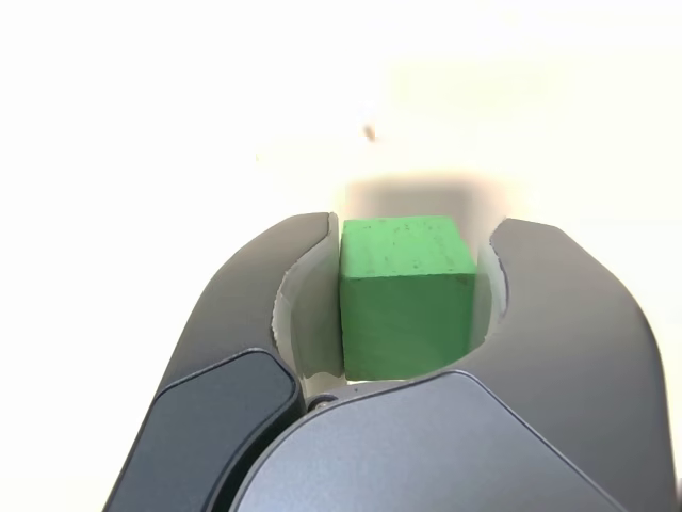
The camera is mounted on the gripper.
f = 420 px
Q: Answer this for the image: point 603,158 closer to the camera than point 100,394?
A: Yes.
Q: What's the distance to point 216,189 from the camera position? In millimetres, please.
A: Roughly 215 millimetres.
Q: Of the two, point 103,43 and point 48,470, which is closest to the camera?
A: Point 103,43.
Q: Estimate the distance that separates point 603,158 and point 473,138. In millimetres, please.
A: Roughly 67 millimetres.
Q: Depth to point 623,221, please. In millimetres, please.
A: Roughly 219 millimetres.
